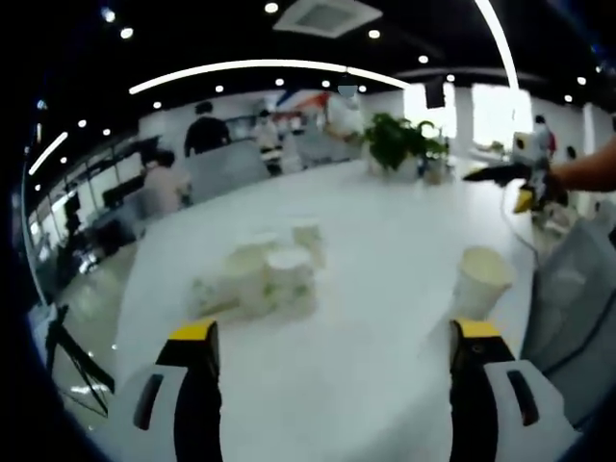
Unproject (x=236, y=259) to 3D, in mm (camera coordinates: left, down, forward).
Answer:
(123, 31, 256)

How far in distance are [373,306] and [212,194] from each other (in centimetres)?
101.5

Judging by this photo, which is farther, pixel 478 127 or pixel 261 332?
pixel 478 127

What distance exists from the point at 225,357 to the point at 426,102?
8.634 ft

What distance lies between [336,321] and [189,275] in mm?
327

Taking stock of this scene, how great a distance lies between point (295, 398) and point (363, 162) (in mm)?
1414

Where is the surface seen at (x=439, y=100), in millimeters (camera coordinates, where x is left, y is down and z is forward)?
(-1119, -1364, 1489)

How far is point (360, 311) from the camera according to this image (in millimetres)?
260

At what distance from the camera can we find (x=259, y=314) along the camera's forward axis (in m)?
0.265

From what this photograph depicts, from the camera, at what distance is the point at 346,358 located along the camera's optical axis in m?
0.199

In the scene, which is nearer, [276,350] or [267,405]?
[267,405]

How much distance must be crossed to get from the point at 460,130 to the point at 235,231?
555.4 cm

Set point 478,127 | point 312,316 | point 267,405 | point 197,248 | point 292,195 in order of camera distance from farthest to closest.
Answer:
point 478,127, point 292,195, point 197,248, point 312,316, point 267,405

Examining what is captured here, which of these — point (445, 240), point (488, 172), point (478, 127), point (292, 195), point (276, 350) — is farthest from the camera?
point (478, 127)

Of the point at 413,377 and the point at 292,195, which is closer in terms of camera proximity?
the point at 413,377

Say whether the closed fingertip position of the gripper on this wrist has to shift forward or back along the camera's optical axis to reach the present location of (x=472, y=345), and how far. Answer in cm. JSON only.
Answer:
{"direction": "back", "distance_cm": 5.8}

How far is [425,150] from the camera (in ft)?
2.352

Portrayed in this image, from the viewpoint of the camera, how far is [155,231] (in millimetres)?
645

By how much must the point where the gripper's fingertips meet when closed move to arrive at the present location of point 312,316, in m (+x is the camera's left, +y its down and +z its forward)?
(0.018, 0.056, 0.136)

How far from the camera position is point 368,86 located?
14.535 feet

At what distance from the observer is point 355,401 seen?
0.494ft

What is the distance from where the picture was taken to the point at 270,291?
25.3 cm

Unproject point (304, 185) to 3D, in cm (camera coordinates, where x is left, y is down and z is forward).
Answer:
(10.4, -23.2, 90.0)

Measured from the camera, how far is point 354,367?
0.188m

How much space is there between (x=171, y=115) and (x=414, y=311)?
227.8 centimetres

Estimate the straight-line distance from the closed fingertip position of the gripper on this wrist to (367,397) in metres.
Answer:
0.119

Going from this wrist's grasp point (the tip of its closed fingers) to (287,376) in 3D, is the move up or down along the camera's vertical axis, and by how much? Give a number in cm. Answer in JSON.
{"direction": "down", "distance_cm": 10.2}
